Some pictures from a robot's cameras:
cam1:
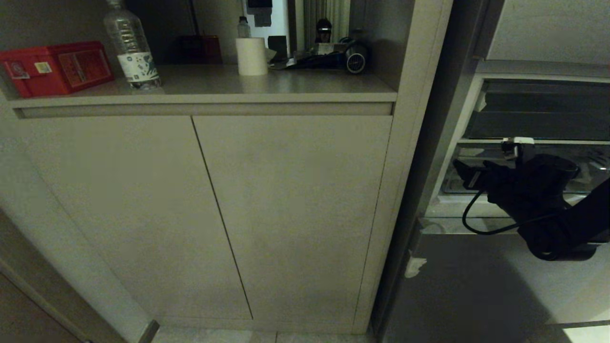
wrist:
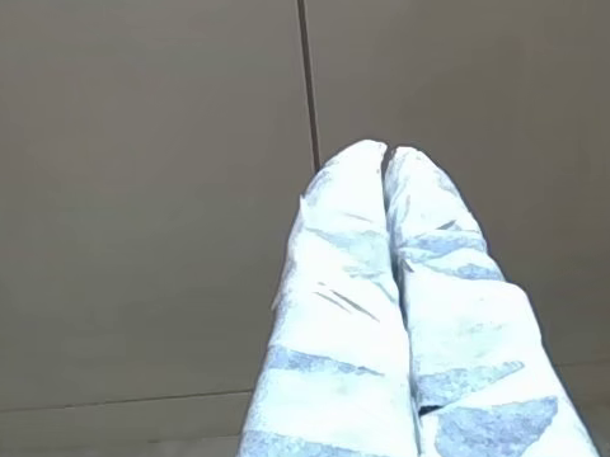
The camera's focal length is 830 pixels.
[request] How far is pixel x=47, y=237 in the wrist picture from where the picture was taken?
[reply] 0.739 m.
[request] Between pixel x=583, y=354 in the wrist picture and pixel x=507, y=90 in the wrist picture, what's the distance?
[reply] 0.413 m.
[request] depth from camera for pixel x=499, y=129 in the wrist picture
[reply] 0.691 m.
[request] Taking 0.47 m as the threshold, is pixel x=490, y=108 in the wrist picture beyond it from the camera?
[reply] Yes.
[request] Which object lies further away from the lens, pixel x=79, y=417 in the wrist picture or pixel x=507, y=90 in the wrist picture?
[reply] Pixel x=79, y=417 in the wrist picture.
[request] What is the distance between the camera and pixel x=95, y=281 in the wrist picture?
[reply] 0.785 m.
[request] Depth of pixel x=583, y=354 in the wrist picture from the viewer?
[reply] 0.944 m.
